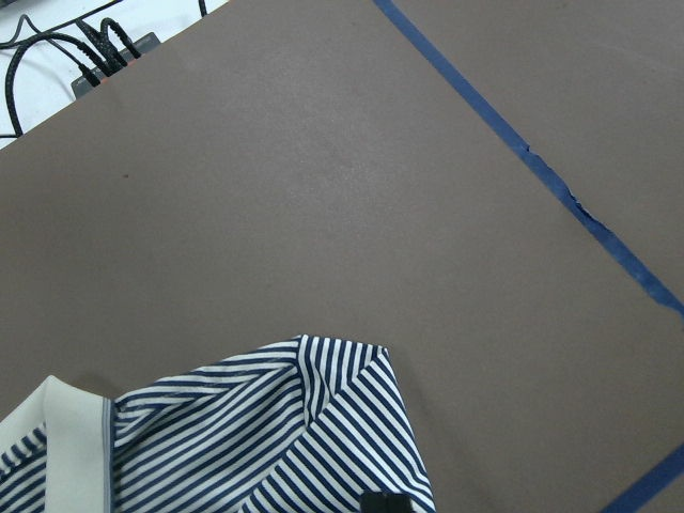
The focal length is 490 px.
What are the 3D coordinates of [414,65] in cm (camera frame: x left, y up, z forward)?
(-4.8, 12.8, 33.5)

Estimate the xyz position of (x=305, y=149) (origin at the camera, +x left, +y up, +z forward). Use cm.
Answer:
(2.5, 7.0, 32.5)

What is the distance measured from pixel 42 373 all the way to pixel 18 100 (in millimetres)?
330

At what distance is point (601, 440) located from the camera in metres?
0.255

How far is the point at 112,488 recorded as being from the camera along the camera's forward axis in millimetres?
271

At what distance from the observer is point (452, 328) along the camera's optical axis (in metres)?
0.281

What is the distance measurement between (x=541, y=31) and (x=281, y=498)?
33.1 centimetres

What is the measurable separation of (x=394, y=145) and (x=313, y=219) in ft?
0.234

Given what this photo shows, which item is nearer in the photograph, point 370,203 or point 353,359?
point 353,359

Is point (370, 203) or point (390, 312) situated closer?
point (390, 312)

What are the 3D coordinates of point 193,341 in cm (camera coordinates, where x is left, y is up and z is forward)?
(8.9, -5.1, 29.4)

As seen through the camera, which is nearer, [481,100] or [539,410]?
[539,410]

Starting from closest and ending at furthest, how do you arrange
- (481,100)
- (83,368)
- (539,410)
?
(539,410), (83,368), (481,100)

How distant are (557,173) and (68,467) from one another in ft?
1.079

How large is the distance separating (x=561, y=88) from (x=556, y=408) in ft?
0.653

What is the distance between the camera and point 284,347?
27.9 centimetres

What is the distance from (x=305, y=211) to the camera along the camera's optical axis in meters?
0.312

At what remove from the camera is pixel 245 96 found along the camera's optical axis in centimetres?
34.2

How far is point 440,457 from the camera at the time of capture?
0.262 meters

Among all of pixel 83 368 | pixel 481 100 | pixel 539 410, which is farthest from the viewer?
pixel 481 100

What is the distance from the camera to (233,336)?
11.50 inches

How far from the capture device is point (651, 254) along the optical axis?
0.921ft

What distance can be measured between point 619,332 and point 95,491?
0.299 meters
